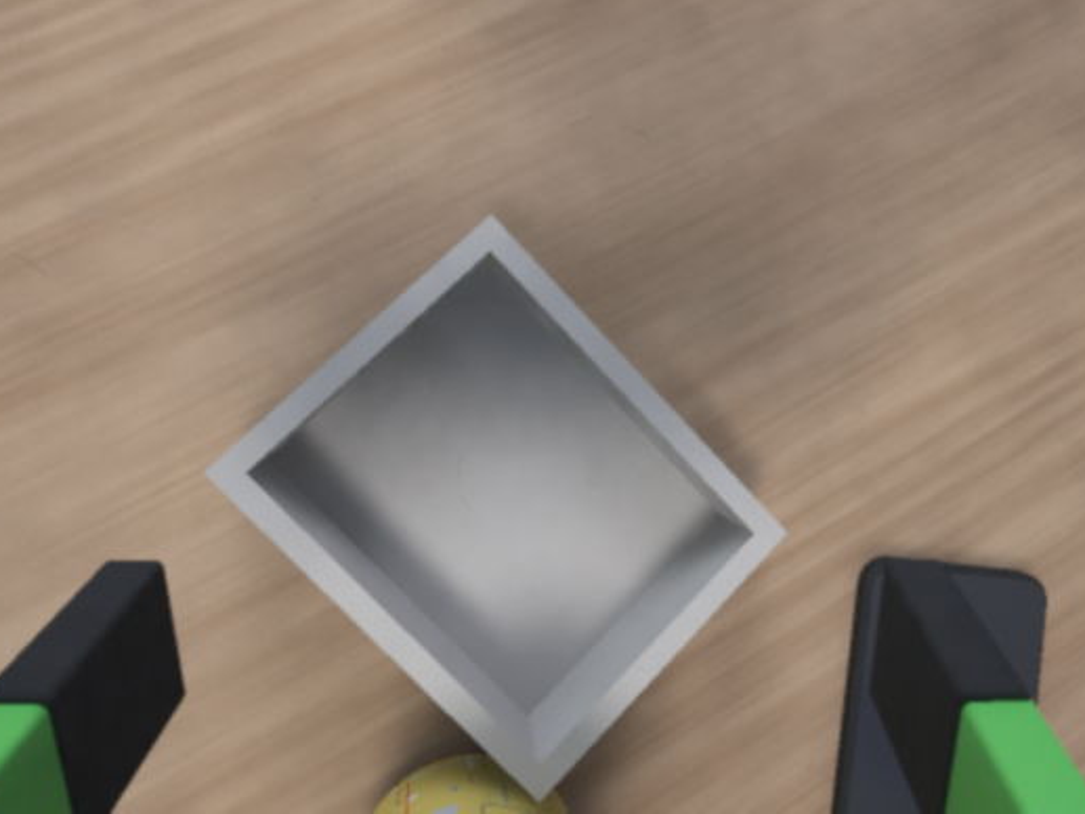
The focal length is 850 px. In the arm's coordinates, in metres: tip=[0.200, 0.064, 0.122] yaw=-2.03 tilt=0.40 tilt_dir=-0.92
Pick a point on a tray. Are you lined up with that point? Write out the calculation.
Tray: at (502, 506)
Spot straight below the gripper: (480, 491)
Error right in the image ≈ 0.007 m
Error up in the image ≈ -0.005 m
Image right, in the arm's axes = (cos(yaw), sin(yaw)) = (cos(-2.03), sin(-2.03)) = (-0.443, -0.896)
Image up, in the arm's axes = (-sin(yaw), cos(yaw)) = (0.896, -0.443)
Move = error right · image right + error up · image up = 0.007 · (-0.443, -0.896) + (-0.005) · (0.896, -0.443) = (-0.008, -0.004) m
Target = tip + move = (0.200, 0.064) + (-0.008, -0.004) = (0.192, 0.060) m
Length of the move = √((-0.008)² + (-0.004)²) = 0.009 m
Lined up (within 0.02 m)? 0.009 < 0.02, so yes
